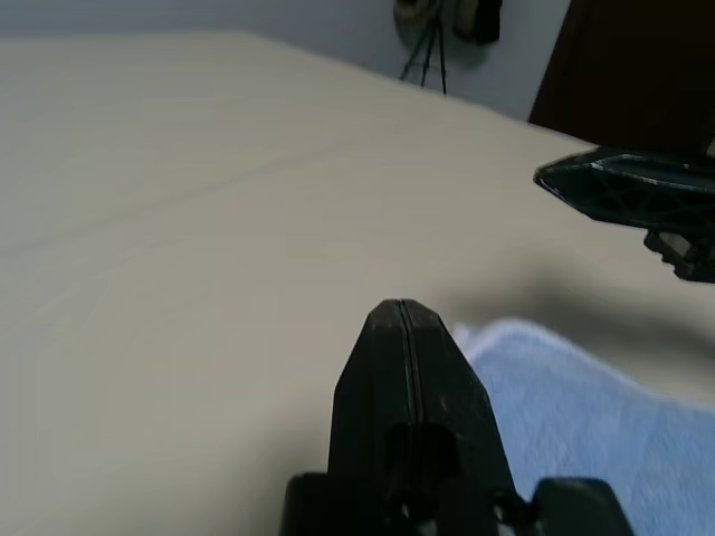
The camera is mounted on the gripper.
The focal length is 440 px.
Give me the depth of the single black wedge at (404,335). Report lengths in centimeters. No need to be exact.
10 cm
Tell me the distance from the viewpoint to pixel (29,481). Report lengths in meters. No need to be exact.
0.18 m
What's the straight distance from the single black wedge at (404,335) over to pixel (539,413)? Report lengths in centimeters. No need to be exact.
15 cm
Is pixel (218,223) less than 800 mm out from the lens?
yes
